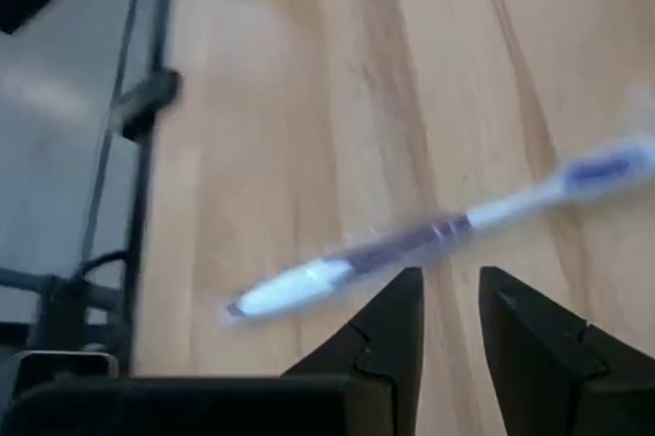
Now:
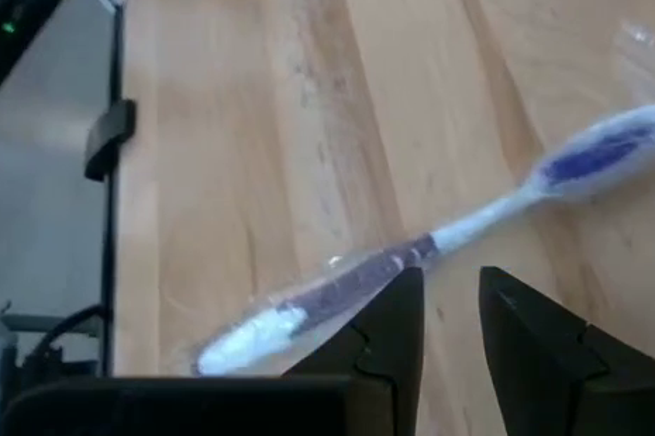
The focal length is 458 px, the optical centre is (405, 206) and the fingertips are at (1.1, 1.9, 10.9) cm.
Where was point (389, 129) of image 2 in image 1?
[433, 129]
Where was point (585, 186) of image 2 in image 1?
[591, 192]
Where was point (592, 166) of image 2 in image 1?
[598, 178]
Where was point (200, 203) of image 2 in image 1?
[246, 170]
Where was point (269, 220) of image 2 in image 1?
[316, 190]
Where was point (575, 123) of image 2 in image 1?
[586, 143]
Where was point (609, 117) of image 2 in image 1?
[612, 142]
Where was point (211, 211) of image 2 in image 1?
[257, 178]
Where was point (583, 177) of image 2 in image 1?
[591, 186]
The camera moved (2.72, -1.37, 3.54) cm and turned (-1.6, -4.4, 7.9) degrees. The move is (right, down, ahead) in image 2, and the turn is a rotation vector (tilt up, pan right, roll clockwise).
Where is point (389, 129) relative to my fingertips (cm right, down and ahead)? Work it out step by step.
Match in image 1: (433, 129)
Lens distortion: small
Without the rotation = (433, 129) rotated by (1.6, 4.4, -7.9) degrees = (457, 110)
Shift in x = 457 - 389 = 68 px
Pixels from centre = 457 - 405 = 52 px
Depth = (focal length * move right - pixels from centre * move ahead) / shift = (458 * 2.72 - 52 * 3.54) / 68 = (1245.76 - 184.08) / 68 = 1061.68 / 68 = 15.6 cm
Right of the camera = (x - centre x) * depth / focal length = (389 - 405) * 15.6 / 458 = -0.5 cm
Down from the camera = (y - centre y) * depth / focal length = (129 - 206) * 15.6 / 458 = -2.6 cm
Offset = (right, down, depth) - fingertips = (-0.5, -2.6, 15.6) - (1.1, 1.9, 10.9) = (-1.6, -4.5, 4.7) cm
Would the fingertips close on that exact spot? no
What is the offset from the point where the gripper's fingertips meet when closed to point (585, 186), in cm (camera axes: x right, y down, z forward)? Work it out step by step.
Match in image 1: (591, 192)
Lens distortion: small
Without the rotation = (591, 192) rotated by (1.6, 4.4, -7.9) degrees = (629, 150)
Shift in x = 629 - 585 = 44 px
Pixels from centre = 629 - 405 = 224 px
Depth = (focal length * move right - pixels from centre * move ahead) / shift = (458 * 2.72 - 224 * 3.54) / 44 = (1245.76 - 792.96) / 44 = 452.8 / 44 = 10.3 cm
Right of the camera = (x - centre x) * depth / focal length = (585 - 405) * 10.3 / 458 = 4.0 cm
Down from the camera = (y - centre y) * depth / focal length = (186 - 206) * 10.3 / 458 = -0.4 cm
Offset = (right, down, depth) - fingertips = (4.0, -0.4, 10.3) - (1.1, 1.9, 10.9) = (2.9, -2.3, -0.6) cm
Would the fingertips close on that exact spot? no
